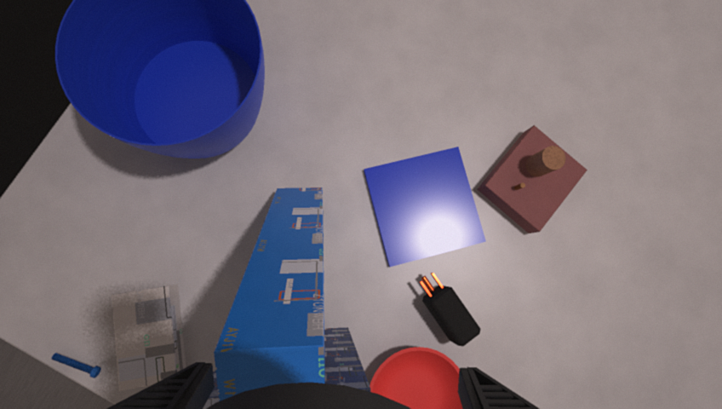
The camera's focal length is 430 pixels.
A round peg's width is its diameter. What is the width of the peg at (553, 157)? 21 millimetres.
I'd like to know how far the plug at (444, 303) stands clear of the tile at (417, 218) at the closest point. 16 millimetres.
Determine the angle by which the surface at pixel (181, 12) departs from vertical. 11°.
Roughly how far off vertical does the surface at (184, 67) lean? 90°.
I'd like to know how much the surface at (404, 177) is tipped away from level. 0°.
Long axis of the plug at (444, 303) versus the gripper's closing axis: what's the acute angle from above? 55°.
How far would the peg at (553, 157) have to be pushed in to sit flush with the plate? 31 millimetres.
